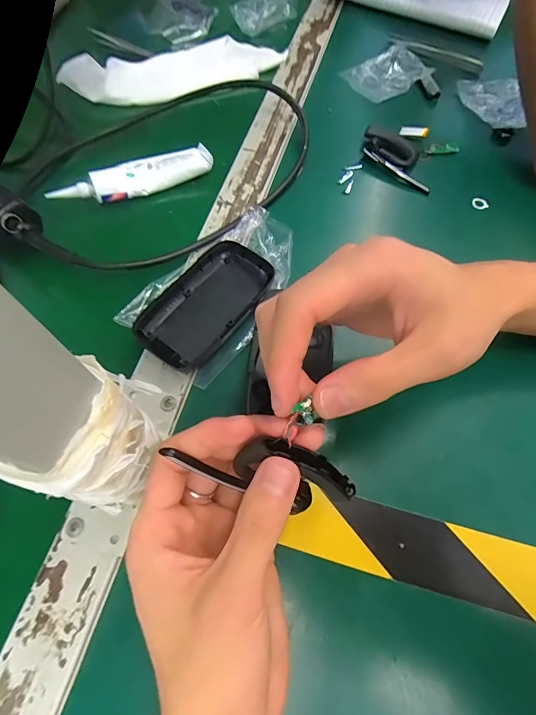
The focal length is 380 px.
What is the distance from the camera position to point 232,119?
0.401 meters

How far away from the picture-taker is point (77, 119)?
389mm

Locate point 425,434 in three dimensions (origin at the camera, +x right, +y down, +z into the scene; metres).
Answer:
(0.105, 0.052, 0.252)

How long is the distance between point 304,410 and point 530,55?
0.382 m

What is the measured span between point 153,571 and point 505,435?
0.226 meters

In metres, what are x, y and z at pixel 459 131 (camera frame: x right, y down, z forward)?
(0.191, -0.226, 0.377)

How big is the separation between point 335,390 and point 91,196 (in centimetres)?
29.3

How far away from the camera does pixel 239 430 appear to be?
16.0 cm

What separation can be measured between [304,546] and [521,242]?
1.074 feet

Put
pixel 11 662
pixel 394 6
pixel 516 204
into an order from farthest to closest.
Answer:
pixel 394 6, pixel 516 204, pixel 11 662

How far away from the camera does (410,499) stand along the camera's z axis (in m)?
0.237

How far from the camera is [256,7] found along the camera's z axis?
0.463m

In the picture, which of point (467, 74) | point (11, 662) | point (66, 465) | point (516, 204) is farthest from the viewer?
point (467, 74)

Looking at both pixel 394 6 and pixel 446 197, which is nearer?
pixel 446 197

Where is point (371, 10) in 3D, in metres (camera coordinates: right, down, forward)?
(0.134, -0.449, 0.489)

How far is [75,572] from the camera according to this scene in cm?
21.3

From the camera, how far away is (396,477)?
0.243 metres

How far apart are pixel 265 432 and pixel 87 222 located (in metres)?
0.278

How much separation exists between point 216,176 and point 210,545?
0.327m

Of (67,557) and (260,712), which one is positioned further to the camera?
(67,557)

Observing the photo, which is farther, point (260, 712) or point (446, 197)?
point (446, 197)

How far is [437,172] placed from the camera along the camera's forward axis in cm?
34.9

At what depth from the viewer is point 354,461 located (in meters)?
0.244
